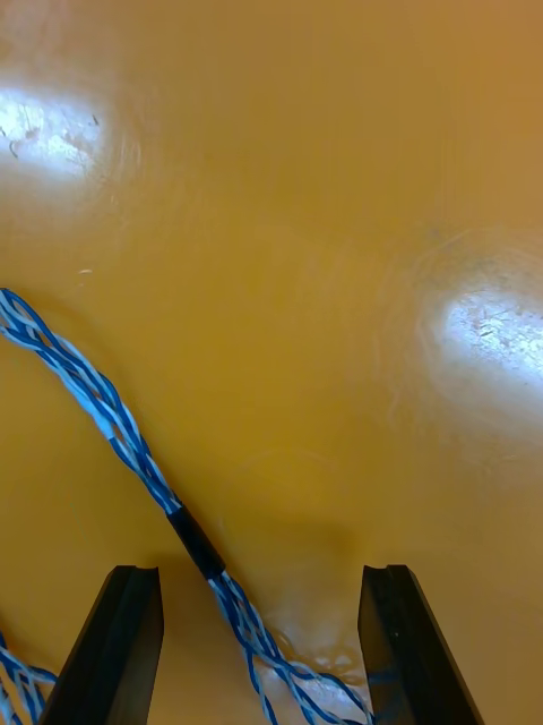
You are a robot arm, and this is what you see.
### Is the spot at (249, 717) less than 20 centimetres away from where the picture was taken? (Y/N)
Y

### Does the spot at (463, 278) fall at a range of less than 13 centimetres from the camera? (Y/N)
Y

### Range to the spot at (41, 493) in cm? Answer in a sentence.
I'd estimate 10.4 centimetres.

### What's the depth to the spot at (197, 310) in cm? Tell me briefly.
About 9.8 centimetres from the camera.

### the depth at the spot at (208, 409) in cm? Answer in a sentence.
Its depth is about 10.3 centimetres.

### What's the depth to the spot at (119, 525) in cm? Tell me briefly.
Around 10.6 centimetres.

